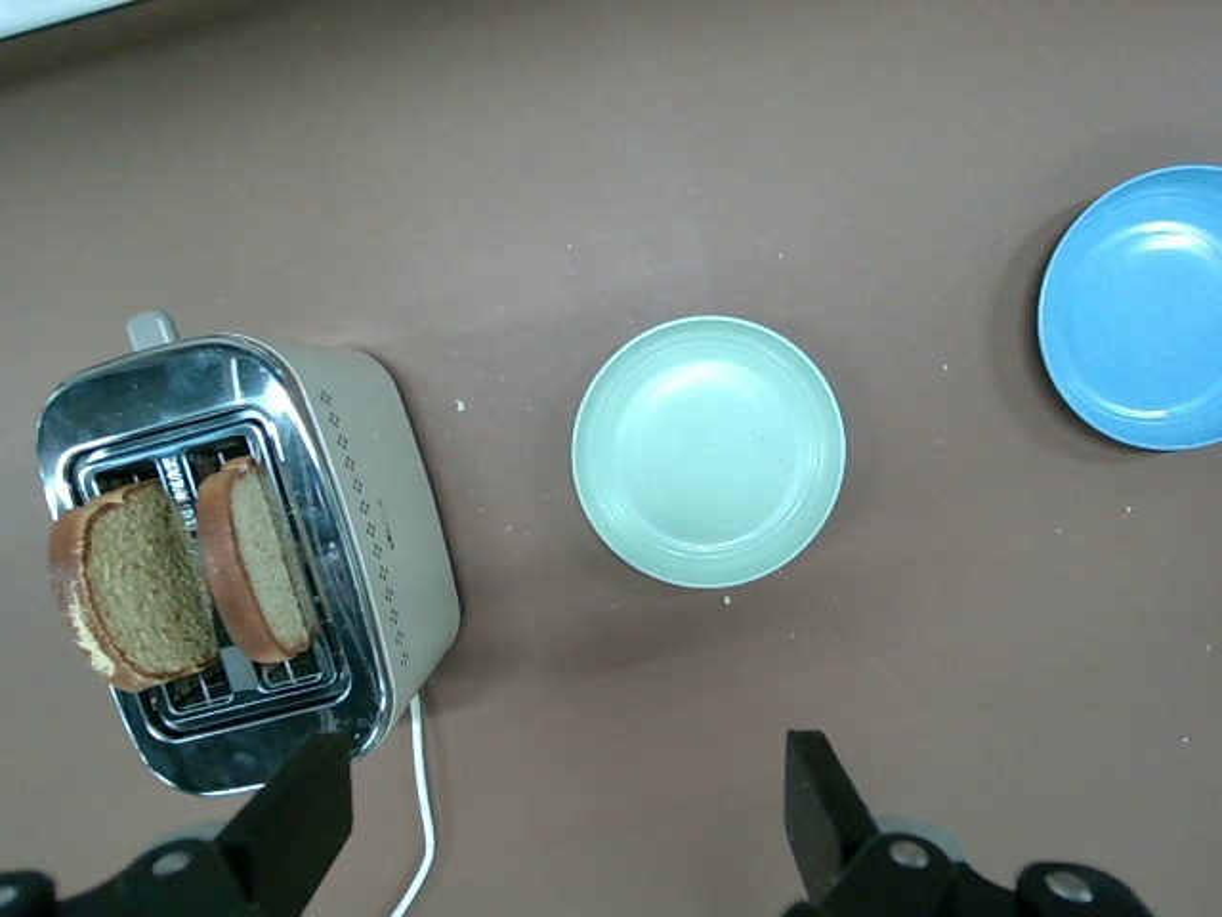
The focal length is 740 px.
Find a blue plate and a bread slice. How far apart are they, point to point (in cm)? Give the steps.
Blue plate: at (1131, 297), depth ≈ 53.1 cm
Bread slice: at (125, 577), depth ≈ 37.6 cm
Gap across the image ≈ 65.1 cm
Depth gap = 53.1 − 37.6 = 15.5 cm
Total distance = √(gap across the image² + depth gap²) = √(65.1² + 15.5²) = 66.9 cm
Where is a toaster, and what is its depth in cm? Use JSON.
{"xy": [172, 409], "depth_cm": 38.8}
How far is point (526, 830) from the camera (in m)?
0.605
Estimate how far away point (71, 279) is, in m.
0.566
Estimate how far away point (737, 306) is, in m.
0.553
